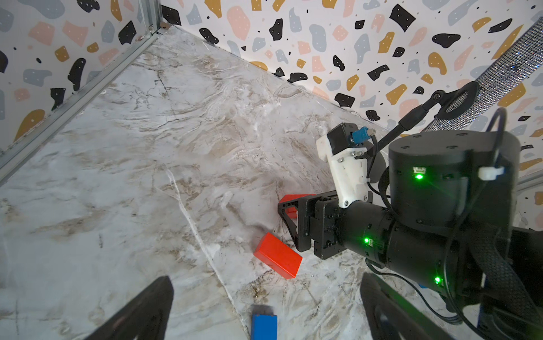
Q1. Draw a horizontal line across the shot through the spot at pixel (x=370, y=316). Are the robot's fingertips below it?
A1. No

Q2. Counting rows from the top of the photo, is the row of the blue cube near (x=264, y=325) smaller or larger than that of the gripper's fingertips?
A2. Larger

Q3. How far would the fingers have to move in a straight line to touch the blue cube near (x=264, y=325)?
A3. Roughly 18.2 centimetres

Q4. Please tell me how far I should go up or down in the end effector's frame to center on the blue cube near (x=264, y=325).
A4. Down: 16.7 centimetres

